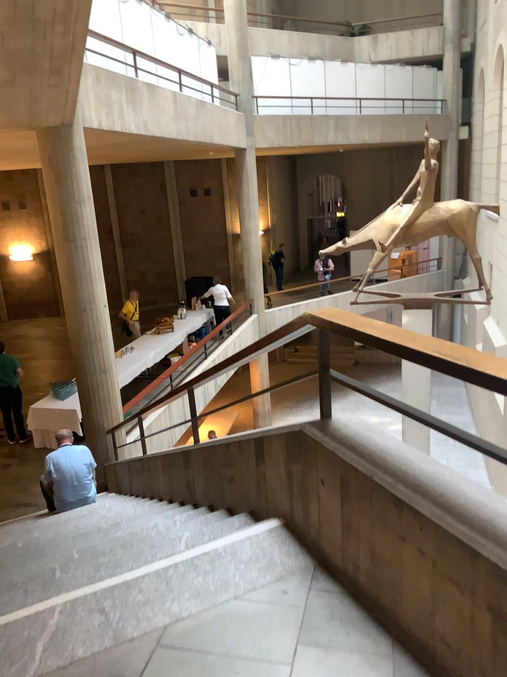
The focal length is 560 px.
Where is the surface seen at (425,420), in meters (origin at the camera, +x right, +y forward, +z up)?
(0.52, 1.67, -0.27)

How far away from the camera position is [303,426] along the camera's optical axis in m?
2.27

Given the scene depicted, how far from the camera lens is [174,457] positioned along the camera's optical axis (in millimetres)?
3920

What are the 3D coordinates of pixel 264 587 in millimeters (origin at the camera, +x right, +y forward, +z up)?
(43, 2062, -941)

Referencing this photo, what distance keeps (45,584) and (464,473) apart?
1.90 metres

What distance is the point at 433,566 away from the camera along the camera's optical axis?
1.56m

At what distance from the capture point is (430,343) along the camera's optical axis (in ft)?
5.26

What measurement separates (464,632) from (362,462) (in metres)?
0.56

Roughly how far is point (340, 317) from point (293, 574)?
0.99m

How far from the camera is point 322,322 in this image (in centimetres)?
199

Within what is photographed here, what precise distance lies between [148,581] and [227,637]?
427 millimetres

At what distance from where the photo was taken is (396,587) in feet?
5.68

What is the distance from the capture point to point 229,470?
305cm

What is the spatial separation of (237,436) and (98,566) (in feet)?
2.89

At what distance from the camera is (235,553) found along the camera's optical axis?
2.26 meters

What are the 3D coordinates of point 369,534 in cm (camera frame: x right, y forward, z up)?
(38, 183, -66)

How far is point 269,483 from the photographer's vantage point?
8.36 feet

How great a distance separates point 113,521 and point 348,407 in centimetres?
230
